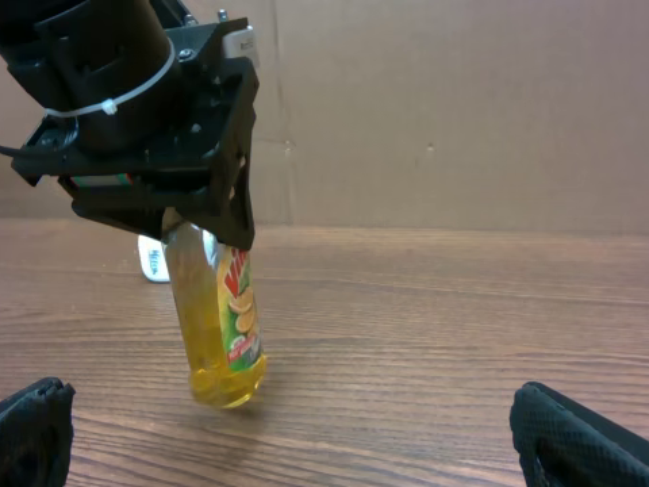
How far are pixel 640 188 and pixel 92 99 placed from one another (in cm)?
62.2

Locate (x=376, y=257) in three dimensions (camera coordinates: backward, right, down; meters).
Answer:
(-0.551, 0.064, 0.018)

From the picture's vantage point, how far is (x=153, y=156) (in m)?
0.17

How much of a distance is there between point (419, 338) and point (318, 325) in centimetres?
9.6

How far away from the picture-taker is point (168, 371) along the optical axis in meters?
0.38

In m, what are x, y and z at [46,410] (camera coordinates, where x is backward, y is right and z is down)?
(-0.083, -0.055, 0.033)

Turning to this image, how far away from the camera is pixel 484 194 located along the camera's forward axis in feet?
1.94

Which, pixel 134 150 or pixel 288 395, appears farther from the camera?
pixel 288 395

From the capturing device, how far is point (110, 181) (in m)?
0.18

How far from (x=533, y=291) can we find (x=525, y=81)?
24.9 centimetres

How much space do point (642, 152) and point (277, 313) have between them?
0.47 meters

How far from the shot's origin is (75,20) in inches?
5.35

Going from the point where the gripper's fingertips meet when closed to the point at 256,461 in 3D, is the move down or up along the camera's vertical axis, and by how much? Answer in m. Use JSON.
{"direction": "down", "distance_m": 0.112}

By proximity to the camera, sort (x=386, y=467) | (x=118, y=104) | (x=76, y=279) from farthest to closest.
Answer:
(x=76, y=279), (x=386, y=467), (x=118, y=104)

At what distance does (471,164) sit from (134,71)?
497 mm

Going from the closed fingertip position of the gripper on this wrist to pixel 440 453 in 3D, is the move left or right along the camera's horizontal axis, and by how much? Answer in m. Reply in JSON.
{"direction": "right", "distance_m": 0.082}

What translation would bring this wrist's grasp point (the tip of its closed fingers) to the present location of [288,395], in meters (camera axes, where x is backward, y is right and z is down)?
(-0.251, -0.024, 0.086)

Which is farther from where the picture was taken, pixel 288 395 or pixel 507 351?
pixel 507 351

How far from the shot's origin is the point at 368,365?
0.37 metres

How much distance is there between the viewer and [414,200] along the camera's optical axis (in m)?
0.61

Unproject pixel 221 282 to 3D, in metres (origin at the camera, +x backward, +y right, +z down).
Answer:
(-0.246, -0.059, 0.022)

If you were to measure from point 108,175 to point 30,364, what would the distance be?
12.17 inches

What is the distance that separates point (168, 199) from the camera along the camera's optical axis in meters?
0.18

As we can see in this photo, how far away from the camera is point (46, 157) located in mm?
180

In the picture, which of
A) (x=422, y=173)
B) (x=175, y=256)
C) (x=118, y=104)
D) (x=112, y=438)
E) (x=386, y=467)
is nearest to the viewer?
(x=118, y=104)

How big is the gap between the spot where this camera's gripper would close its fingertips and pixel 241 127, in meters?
0.13

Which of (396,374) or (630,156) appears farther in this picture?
(630,156)
